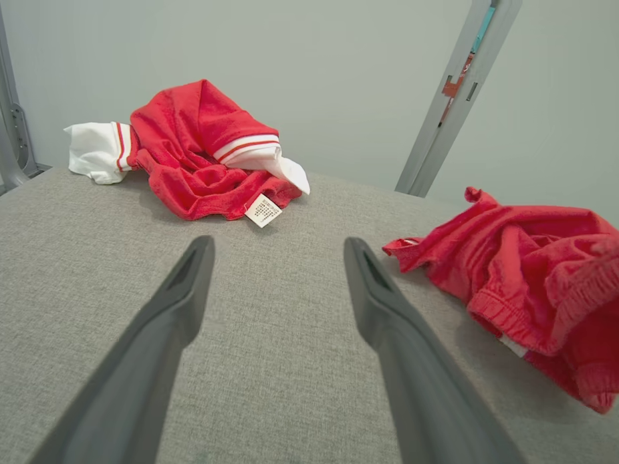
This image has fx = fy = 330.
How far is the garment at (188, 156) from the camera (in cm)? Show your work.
Physical size ≈ 19.9 cm
Opposite edges: (92, 178), (277, 136)
Apparent size = √((277 − 92)² + (178 − 136)²) = 190 px
Distance from the camera = focal length × physical size / apparent size = 330 × 19.9 / 190 = 34.6 cm
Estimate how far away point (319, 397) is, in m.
0.19
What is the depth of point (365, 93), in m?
0.67
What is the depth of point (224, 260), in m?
0.27
